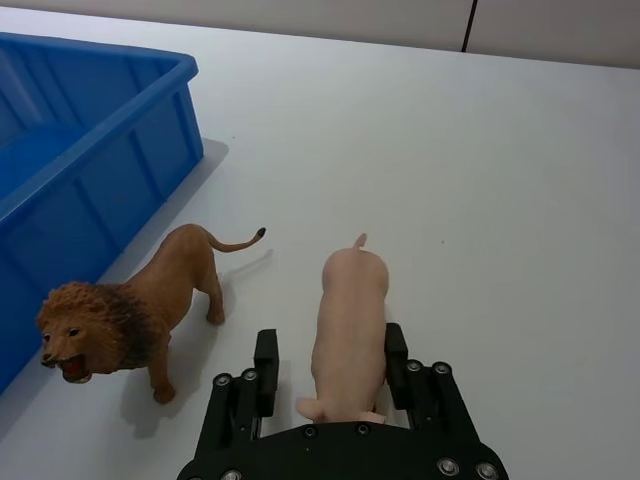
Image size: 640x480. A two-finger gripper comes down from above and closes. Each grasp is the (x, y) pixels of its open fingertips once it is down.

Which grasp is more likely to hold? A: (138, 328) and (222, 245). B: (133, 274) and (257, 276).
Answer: B

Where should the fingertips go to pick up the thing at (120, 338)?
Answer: [[91, 279], [233, 329]]

